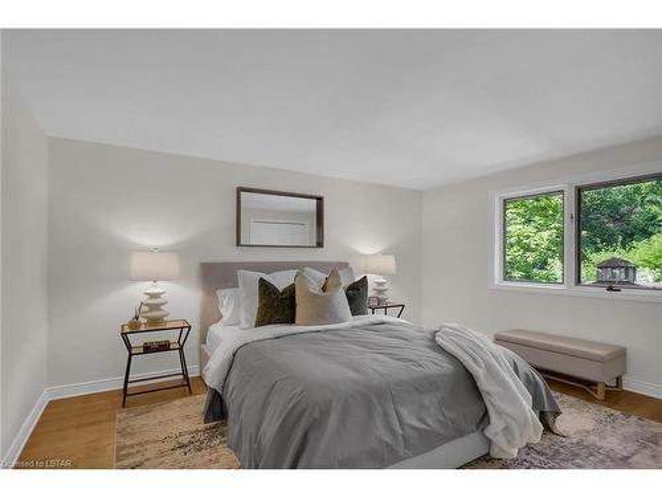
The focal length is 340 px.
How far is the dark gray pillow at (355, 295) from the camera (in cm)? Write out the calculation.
Endpoints: (360, 277), (360, 315)
Real size ≈ 37.4 cm
Size in pixels = 315 − 277 = 38 px
Depth = focal length × real size / size in pixels = 340 × 37.4 / 38 = 334.6 cm
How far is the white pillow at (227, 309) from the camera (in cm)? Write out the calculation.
Endpoints: (227, 288), (230, 326)
Real size ≈ 36.5 cm
Size in pixels = √((230 − 227)² + (326 − 288)²) = 38 px
Depth = focal length × real size / size in pixels = 340 × 36.5 / 38 = 326.6 cm
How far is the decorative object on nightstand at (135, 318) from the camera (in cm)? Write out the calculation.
Endpoints: (142, 304), (128, 328)
Real size ≈ 25.3 cm
Size in pixels = √((142 − 128)² + (328 − 304)²) = 28 px
Depth = focal length × real size / size in pixels = 340 × 25.3 / 28 = 307.2 cm
